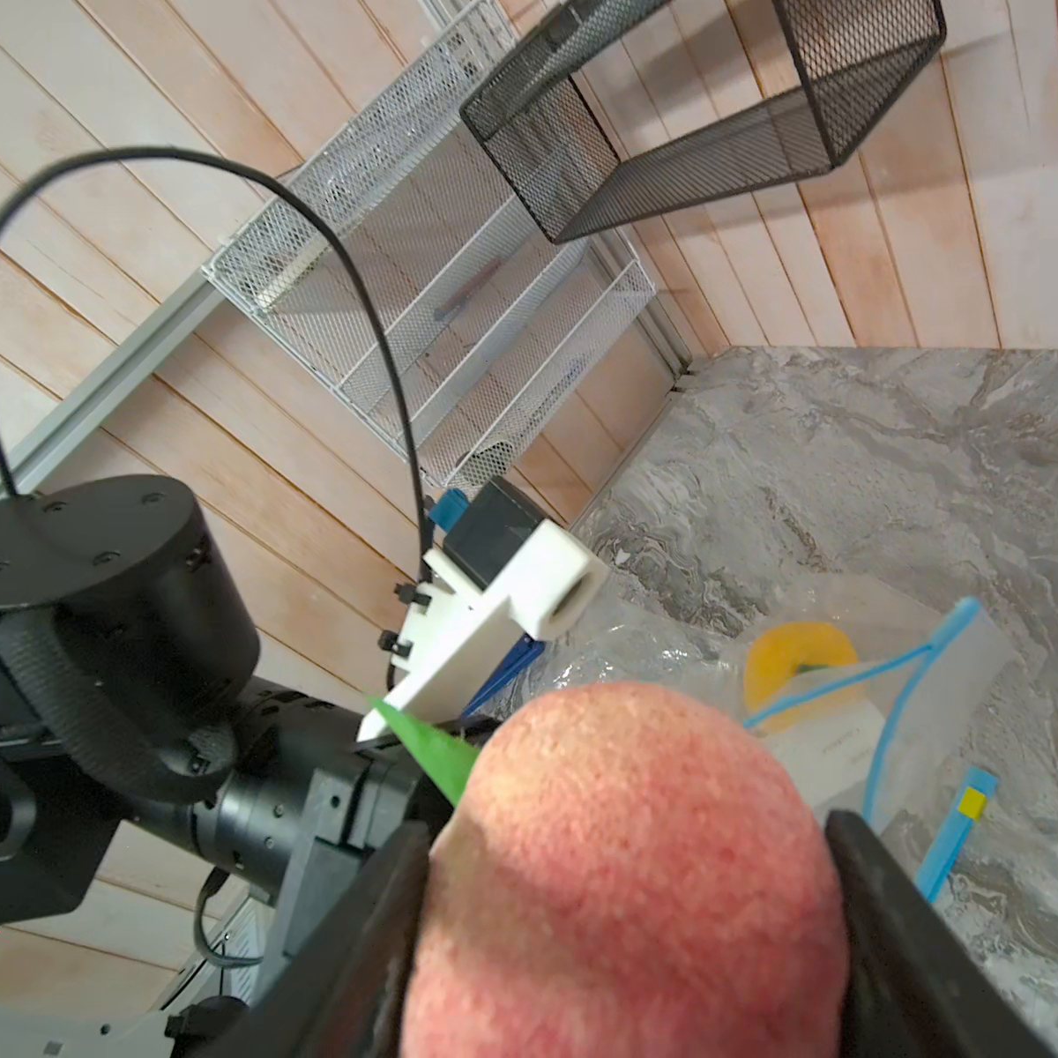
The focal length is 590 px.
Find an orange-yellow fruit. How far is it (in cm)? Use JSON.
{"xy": [636, 920], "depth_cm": 7.2}
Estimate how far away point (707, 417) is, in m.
0.713
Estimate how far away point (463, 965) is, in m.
0.073
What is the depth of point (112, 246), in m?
0.532
